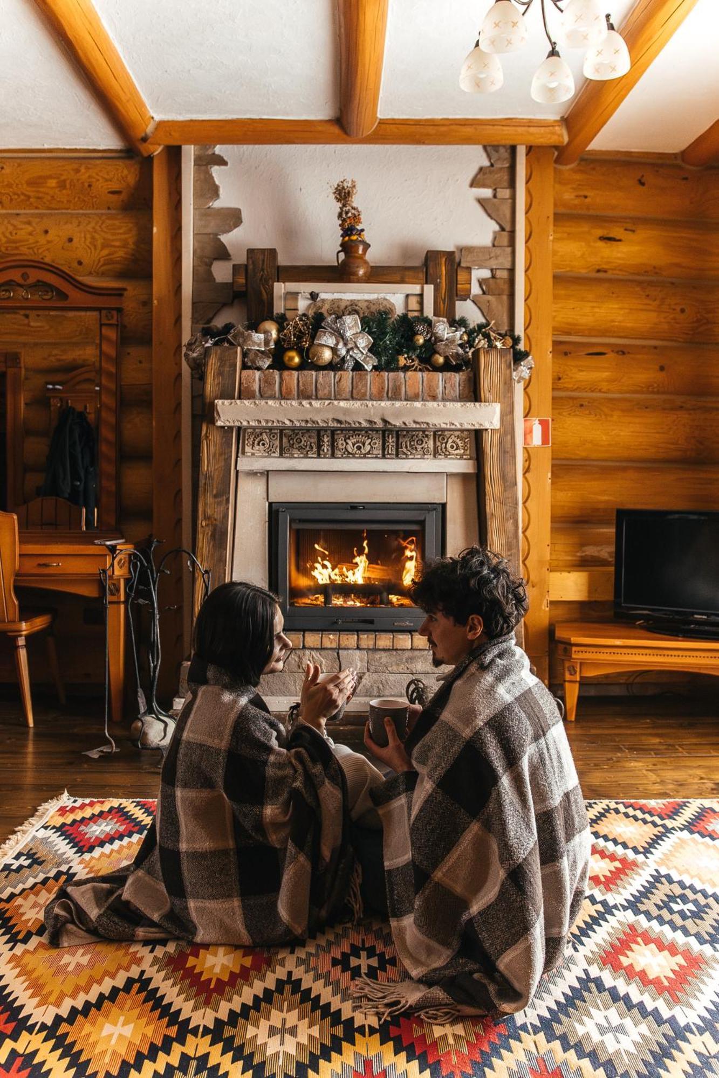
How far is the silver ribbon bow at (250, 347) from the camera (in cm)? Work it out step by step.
Endpoints: (228, 339), (272, 339)
True size ≈ 21.1 cm
Size in pixels = 272 − 228 = 44 px
Focal length ≈ 700 px
Distance from the camera = focal length × true size / size in pixels = 700 × 21.1 / 44 = 335.7 cm
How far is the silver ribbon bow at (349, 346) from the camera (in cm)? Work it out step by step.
Endpoints: (313, 342), (372, 342)
True size ≈ 27.8 cm
Size in pixels = 372 − 313 = 59 px
Distance from the camera = focal length × true size / size in pixels = 700 × 27.8 / 59 = 329.8 cm
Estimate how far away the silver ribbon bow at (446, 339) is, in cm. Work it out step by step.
Endpoints: (444, 318), (444, 357)
True size ≈ 18.7 cm
Size in pixels = 357 − 318 = 39 px
Distance from the camera = focal length × true size / size in pixels = 700 × 18.7 / 39 = 335.6 cm
